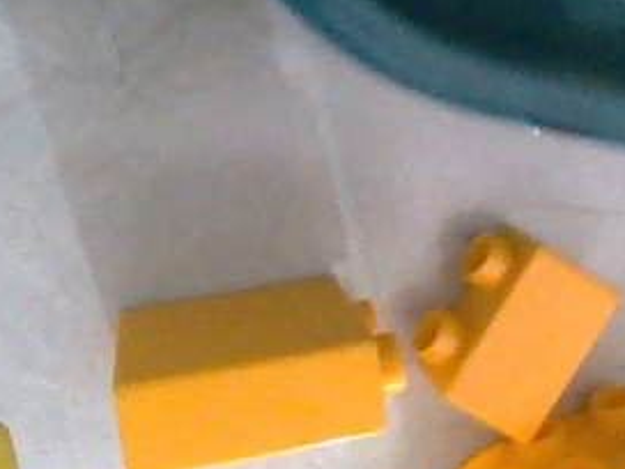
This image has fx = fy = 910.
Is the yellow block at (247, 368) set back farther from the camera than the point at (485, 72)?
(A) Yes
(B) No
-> (A)
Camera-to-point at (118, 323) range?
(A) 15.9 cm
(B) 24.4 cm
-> (A)
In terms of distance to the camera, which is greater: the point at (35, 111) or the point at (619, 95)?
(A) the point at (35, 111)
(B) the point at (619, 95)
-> (A)
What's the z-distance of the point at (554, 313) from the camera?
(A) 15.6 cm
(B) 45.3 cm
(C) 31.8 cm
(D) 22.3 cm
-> (A)
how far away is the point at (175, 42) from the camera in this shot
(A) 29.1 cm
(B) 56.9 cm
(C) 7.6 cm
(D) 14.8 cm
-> (D)
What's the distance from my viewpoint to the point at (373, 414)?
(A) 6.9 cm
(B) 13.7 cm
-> (B)
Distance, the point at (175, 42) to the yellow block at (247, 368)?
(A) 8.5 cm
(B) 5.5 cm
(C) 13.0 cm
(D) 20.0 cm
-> (B)
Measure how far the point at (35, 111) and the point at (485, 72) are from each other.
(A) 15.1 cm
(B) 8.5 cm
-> (B)
